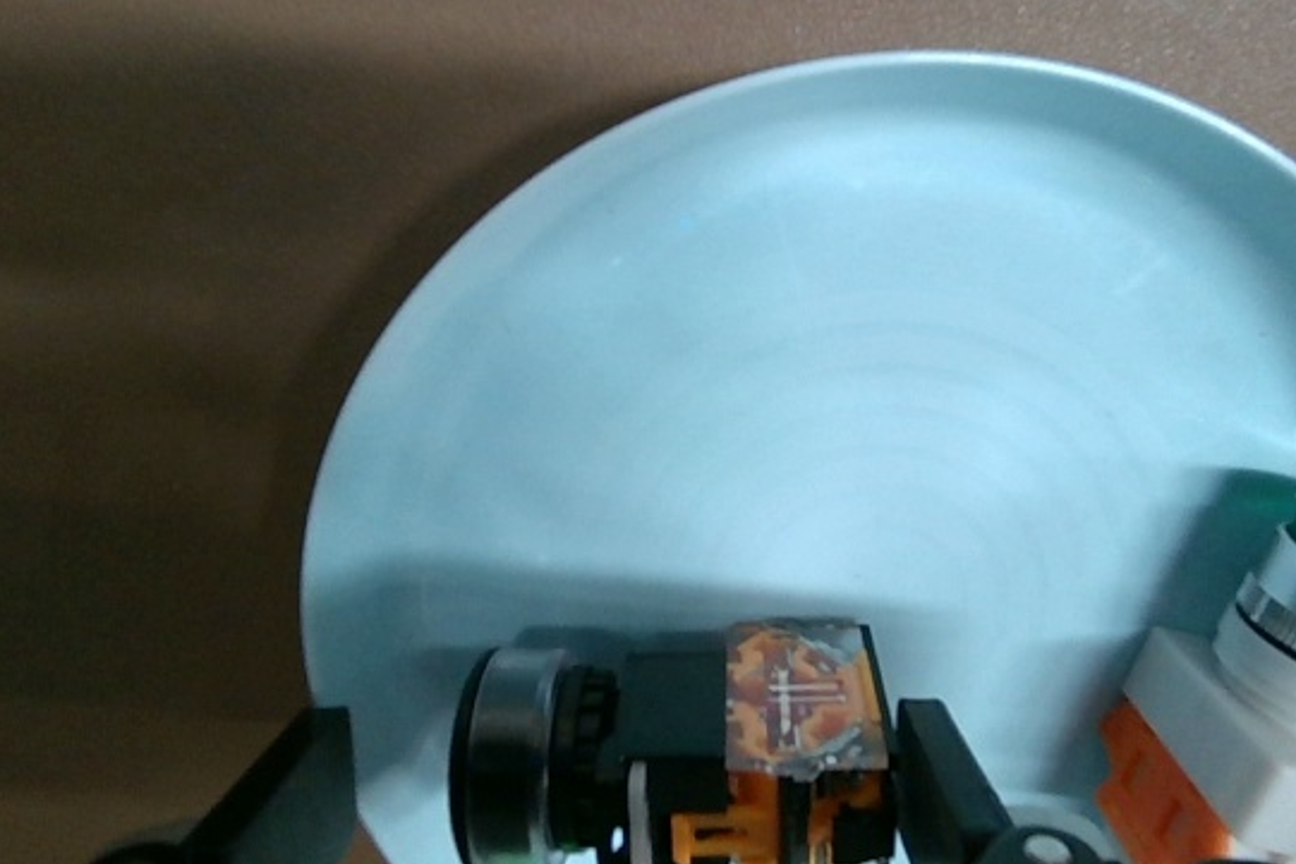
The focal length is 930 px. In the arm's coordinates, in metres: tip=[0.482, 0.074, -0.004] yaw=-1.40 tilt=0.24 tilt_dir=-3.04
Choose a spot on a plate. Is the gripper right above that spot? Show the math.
Plate: at (964, 353)
Where the gripper would land: (630, 724)
Gap right in the picture ~ 0.055 m
Gap up in the picture ~ 0.067 m
Picture right, in the arm's axes = (cos(yaw), sin(yaw)) = (cos(-1.40), sin(-1.40)) = (0.170, -0.985)
Picture up, in the arm's axes = (-sin(yaw), cos(yaw)) = (0.985, 0.170)
Move = gap right * picture right + gap up * picture up = 0.055 * (0.170, -0.985) + 0.067 * (0.985, 0.170) = (0.075, -0.043) m
New position = tip + move = (0.482, 0.074) + (0.075, -0.043) = (0.557, 0.031) m
Length of the move = sqrt(0.075**2 + (-0.043)**2) = 0.086 m
Lined up (within 0.02 m)? 0.086 >= 0.02, so no
